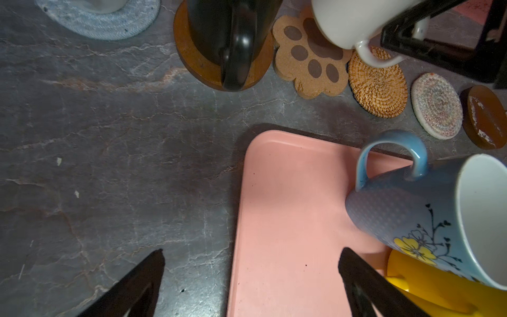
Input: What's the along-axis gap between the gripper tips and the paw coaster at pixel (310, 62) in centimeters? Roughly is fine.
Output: 19 centimeters forward.
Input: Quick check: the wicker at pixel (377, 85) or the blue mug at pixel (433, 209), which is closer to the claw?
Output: The blue mug is closer.
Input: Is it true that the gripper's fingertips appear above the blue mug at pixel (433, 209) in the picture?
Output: No.
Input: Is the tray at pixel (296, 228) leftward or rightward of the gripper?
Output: The answer is right.
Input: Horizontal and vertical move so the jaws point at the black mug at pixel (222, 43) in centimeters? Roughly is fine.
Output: Adjust 2 centimeters left and 10 centimeters up.
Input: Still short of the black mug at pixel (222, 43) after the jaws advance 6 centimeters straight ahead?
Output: Yes.
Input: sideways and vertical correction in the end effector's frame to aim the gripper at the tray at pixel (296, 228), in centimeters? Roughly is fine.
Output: Shift 5 centimeters right and 6 centimeters down.
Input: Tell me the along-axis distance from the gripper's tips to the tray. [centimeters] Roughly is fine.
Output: 8 centimeters.
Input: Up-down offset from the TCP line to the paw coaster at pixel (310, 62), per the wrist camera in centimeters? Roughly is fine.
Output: Offset is 9 centimeters up.
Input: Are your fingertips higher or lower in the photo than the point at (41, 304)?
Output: In the photo, the fingertips appear higher than the point at (41, 304).
